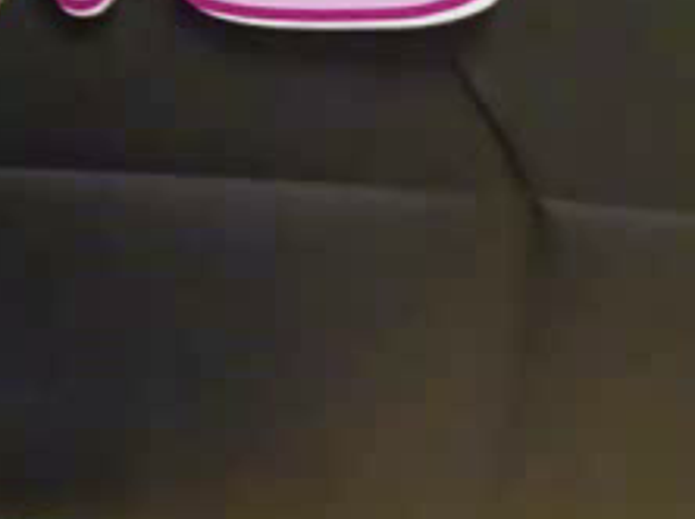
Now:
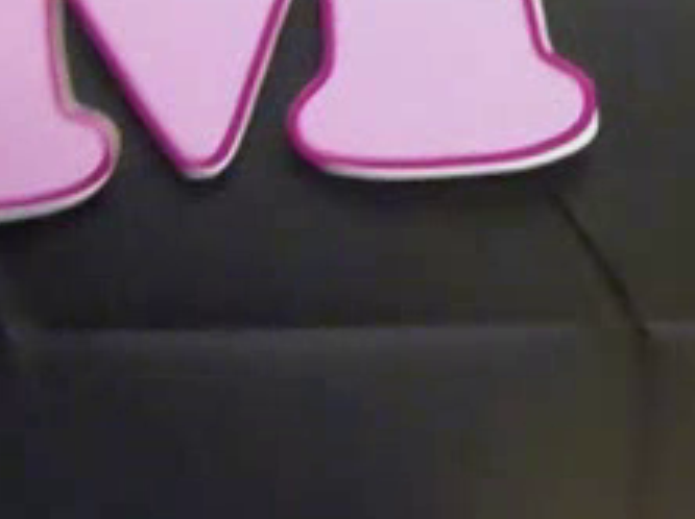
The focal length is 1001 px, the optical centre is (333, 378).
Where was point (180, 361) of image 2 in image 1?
[52, 207]
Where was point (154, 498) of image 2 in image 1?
[24, 344]
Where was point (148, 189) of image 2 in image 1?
[30, 27]
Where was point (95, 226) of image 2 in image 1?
out of view
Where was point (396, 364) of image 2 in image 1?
[267, 225]
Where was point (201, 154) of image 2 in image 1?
out of view
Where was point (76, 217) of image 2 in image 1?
out of view
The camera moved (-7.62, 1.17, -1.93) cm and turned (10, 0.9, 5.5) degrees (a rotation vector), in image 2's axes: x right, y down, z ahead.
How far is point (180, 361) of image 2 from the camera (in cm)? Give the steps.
In image 1: (52, 207)
Lens distortion: too large to triangulate
Depth ≈ 51.5 cm
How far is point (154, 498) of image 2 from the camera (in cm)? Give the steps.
In image 1: (24, 344)
Lens distortion: too large to triangulate
Depth ≈ 53.9 cm
